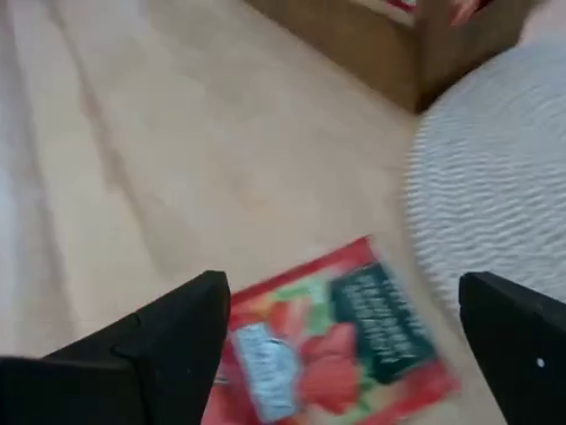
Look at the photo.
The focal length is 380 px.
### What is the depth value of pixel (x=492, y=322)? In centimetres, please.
Approximately 8.5 centimetres

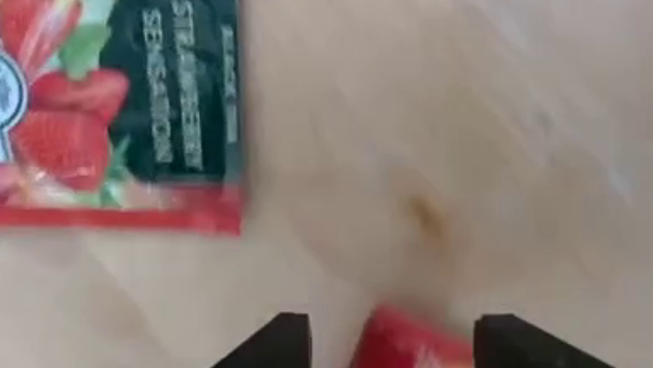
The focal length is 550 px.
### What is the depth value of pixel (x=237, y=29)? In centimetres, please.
Approximately 12.3 centimetres

